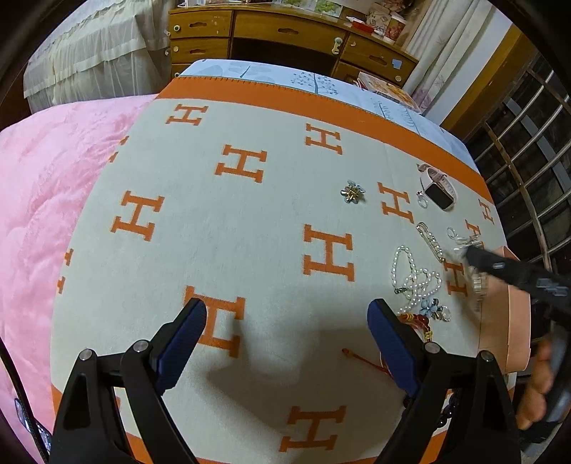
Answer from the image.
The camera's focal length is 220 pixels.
(1) Which sits further from the lens, pixel (x=404, y=374) or pixel (x=241, y=314)? Reply in plain English.
Solution: Comparing how far pixel (x=241, y=314) and pixel (x=404, y=374) are from the camera, the farther is pixel (x=241, y=314).
(2) I want to know how far pixel (x=112, y=288) is from the camera. Report lengths in cm. Reply in plain English.
Solution: Looking through the camera, pixel (x=112, y=288) is about 13.5 cm away.
(3) is the camera less than 7 cm away from pixel (x=196, y=267)
Solution: No
(4) How far is pixel (x=229, y=241) from me, looking through this camera (cm)? Reply in plain English.
Solution: From the look of it, pixel (x=229, y=241) is 17.2 cm from the camera.
(5) Estimate the true distance between pixel (x=404, y=374) and pixel (x=196, y=267). Report lengths in cm. Reply in plain English.
Solution: The straight-line distance between pixel (x=404, y=374) and pixel (x=196, y=267) is 15.1 cm.
(6) Depth reading at pixel (x=161, y=112) (cm)? Reply in plain English.
Solution: Seen from the camera, pixel (x=161, y=112) lies at a depth of 21.9 cm.
(7) For this image, determine the depth of pixel (x=387, y=255). Report lengths in cm. Reply in plain English.
Solution: Pixel (x=387, y=255) sits 19.6 cm from the camera.
